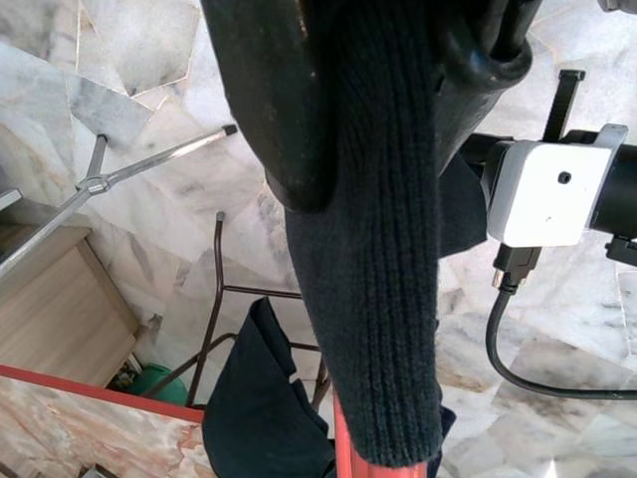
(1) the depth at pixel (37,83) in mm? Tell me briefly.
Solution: Approximately 1140 mm.
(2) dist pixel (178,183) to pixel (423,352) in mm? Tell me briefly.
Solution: Just about 1250 mm.
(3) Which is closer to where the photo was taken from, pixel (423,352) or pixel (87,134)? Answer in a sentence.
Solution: Pixel (423,352) is closest.
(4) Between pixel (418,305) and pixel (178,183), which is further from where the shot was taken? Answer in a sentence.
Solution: I'd go with pixel (178,183).
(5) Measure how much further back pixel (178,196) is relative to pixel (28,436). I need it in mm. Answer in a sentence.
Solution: Depth difference is 395 mm.
